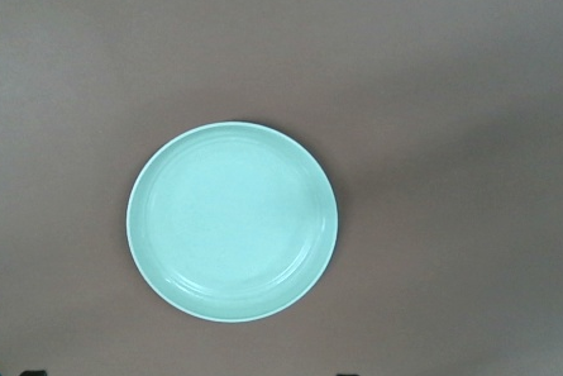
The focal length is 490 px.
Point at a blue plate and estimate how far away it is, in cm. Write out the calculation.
Pixel: (232, 212)
Opposite edges: (139, 175), (324, 267)
Size in the image = √((324 - 139)² + (267 - 175)²) = 207 px
True size ≈ 19.7 cm
Distance from the camera = focal length × true size / size in the image = 490 × 19.7 / 207 = 46.6 cm
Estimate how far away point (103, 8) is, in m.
0.43
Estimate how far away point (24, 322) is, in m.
0.52
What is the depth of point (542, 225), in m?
0.49
